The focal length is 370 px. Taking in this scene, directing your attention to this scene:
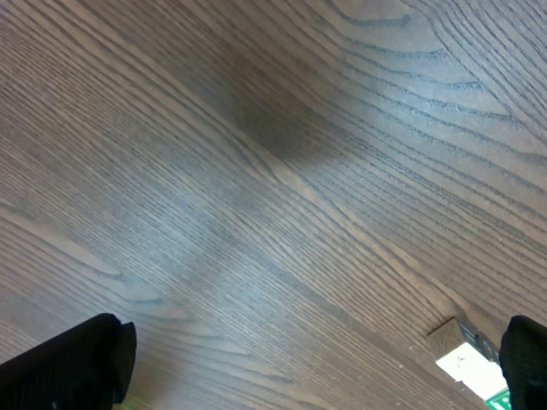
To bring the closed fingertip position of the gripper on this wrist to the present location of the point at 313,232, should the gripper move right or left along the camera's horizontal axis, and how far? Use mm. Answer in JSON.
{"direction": "right", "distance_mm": 24}

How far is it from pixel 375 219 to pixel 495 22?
146 millimetres

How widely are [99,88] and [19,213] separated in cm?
12.7

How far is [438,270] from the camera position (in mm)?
280

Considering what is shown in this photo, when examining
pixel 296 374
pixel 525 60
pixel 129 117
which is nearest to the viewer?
pixel 525 60

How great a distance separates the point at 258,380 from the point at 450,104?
11.37 inches

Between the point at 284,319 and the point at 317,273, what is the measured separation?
0.054 metres

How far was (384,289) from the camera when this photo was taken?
0.293 metres

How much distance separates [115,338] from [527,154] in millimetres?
265

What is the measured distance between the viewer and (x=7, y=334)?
0.359m

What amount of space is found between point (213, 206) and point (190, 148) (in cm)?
4.6

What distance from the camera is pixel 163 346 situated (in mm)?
343

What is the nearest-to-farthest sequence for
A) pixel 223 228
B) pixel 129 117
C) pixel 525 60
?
pixel 525 60 < pixel 129 117 < pixel 223 228

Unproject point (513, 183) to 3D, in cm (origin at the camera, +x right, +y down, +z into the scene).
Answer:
(16.9, -1.5, 24.7)

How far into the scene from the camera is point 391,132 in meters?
0.244

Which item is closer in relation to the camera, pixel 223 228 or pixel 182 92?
pixel 182 92

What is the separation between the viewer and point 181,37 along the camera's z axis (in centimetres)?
23.8

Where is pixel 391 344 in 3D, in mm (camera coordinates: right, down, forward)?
(103, 121, 313)

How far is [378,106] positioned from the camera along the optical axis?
0.784 ft

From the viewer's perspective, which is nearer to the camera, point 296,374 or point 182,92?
point 182,92

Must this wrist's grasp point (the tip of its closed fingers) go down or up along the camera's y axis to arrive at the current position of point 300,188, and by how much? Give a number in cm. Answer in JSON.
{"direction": "up", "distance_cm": 4.6}

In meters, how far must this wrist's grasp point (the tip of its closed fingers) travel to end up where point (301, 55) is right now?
0.189

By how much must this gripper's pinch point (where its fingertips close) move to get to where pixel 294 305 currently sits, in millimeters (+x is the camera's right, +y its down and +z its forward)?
(11, 50, 214)

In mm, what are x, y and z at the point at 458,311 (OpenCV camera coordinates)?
(153, 88, 293)

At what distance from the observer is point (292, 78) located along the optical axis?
0.785 feet

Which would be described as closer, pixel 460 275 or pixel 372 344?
pixel 460 275

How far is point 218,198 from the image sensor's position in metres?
0.279
